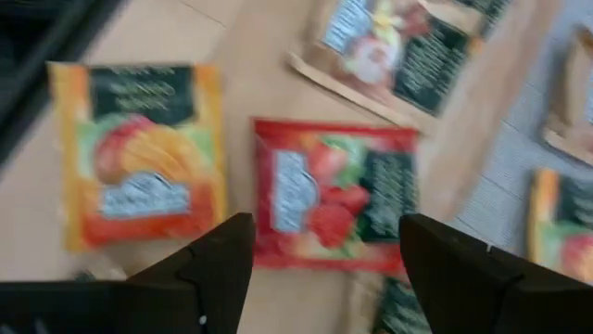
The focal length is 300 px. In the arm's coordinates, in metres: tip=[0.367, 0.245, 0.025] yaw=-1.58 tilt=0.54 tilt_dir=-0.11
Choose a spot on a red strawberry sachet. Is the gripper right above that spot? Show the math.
Red strawberry sachet: at (336, 180)
Where the gripper would land: (319, 219)
Error right in the picture ≈ 0.008 m
Error up in the picture ≈ 0.018 m
Picture right, in the arm's axes = (cos(yaw), sin(yaw)) = (cos(-1.58), sin(-1.58)) = (-0.009, -1.000)
Picture up, in the arm's axes = (-sin(yaw), cos(yaw)) = (1.000, -0.009)
Move = error right × picture right + error up × picture up = 0.008 × (-0.009, -1.000) + 0.018 × (1.000, -0.009) = (0.018, -0.008) m
Target = tip + move = (0.367, 0.245) + (0.018, -0.008) = (0.385, 0.237) m
Distance to move = √(0.018² + (-0.008)²) = 0.01970 m
Lined up (within 0.02 m)? 0.01970 < 0.02, so yes
